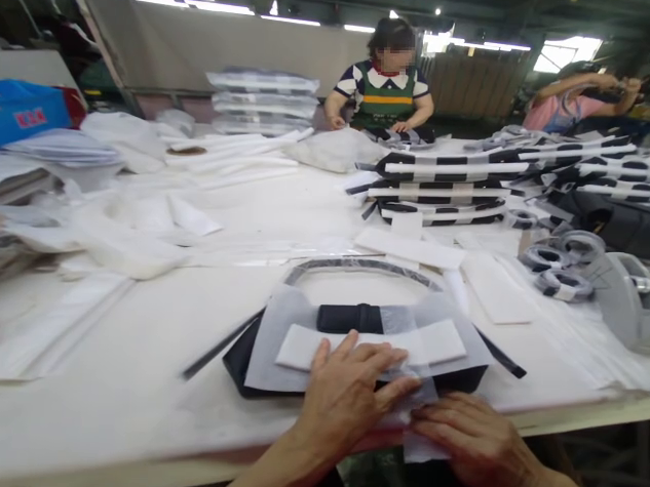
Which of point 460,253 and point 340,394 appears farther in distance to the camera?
point 460,253

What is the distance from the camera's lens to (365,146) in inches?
42.30

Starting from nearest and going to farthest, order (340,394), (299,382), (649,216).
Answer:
(340,394), (299,382), (649,216)

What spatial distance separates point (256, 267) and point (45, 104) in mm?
819

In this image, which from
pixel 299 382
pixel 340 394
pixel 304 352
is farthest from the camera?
pixel 304 352

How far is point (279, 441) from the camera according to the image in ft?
0.94

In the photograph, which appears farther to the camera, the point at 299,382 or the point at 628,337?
the point at 628,337

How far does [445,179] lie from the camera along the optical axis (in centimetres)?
65.9

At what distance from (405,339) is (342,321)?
0.10 meters

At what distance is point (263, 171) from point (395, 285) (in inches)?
29.93

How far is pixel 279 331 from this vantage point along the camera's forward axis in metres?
0.40

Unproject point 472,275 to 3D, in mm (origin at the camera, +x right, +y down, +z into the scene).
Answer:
(277, 79, 553)

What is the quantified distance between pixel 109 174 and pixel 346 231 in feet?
2.05

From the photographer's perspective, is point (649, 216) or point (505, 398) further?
point (649, 216)

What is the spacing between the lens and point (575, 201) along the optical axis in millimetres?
629

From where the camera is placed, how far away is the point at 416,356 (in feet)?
1.17

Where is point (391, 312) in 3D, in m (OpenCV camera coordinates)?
(0.096, 0.133, 0.442)

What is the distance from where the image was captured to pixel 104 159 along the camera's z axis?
35.28 inches

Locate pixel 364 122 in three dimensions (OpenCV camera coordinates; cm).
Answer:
(20.8, -81.1, 160.6)

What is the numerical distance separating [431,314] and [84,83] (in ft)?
19.12

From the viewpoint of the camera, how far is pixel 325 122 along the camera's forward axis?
1523 millimetres

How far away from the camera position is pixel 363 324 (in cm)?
42.9

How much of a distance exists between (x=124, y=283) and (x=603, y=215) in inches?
35.70
